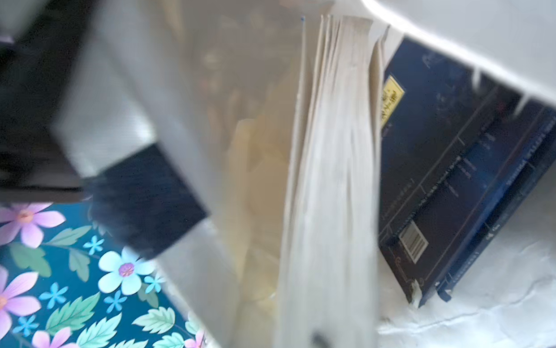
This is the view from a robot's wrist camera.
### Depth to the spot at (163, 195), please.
Somewhere near 13.1 centimetres.

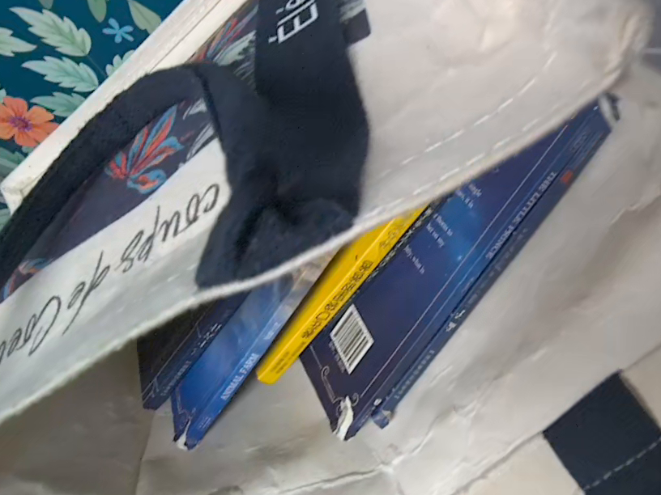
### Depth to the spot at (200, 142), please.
Somewhere near 20.0 centimetres.

